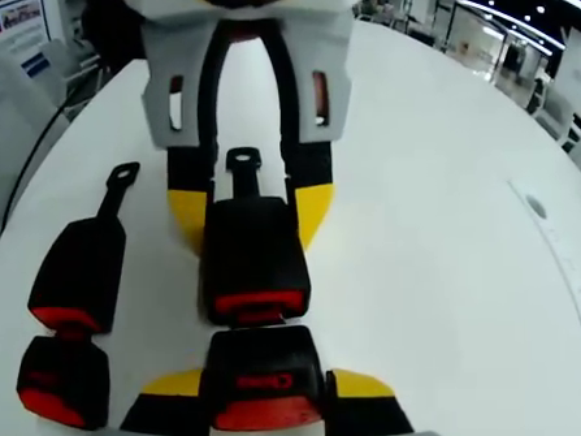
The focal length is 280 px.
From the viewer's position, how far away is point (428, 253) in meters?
0.18

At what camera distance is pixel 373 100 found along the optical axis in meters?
0.35

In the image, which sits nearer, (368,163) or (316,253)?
(316,253)

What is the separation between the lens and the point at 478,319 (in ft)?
0.49

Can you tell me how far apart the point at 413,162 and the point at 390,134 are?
0.05 meters

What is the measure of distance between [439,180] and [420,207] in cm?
5.9

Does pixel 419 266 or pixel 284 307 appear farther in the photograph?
pixel 419 266

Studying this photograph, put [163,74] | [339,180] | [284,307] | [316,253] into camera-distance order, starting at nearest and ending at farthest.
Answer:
[163,74] → [284,307] → [316,253] → [339,180]

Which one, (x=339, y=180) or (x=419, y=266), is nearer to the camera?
(x=419, y=266)

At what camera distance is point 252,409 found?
0.09 m

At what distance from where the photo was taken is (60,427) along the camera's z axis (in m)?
0.07

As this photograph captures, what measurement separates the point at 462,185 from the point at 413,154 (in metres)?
0.06

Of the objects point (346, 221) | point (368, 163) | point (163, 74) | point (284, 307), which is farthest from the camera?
point (368, 163)

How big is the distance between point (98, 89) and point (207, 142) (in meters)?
1.98

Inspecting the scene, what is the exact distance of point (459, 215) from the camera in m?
0.21

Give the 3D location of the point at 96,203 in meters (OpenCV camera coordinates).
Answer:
(-0.157, -0.016, 0.186)

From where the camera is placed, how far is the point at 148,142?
0.24m

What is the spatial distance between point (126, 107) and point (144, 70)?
0.591 ft

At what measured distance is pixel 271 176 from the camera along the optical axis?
0.713 ft

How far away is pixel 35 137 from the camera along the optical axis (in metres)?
0.23

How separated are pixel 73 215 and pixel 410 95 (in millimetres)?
486

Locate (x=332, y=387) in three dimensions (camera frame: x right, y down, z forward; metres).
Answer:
(0.018, 0.064, 0.091)

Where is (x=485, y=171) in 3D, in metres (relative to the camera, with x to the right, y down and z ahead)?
(0.244, -0.066, 0.278)
